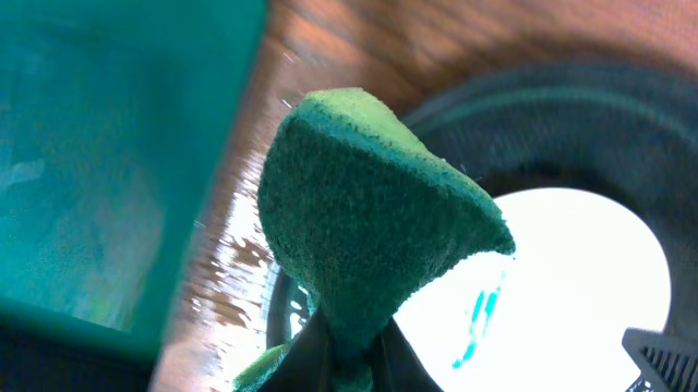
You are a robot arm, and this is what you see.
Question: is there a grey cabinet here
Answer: no

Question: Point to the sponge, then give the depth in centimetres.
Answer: [371, 207], 7.4cm

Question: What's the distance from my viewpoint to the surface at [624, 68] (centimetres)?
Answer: 20.7cm

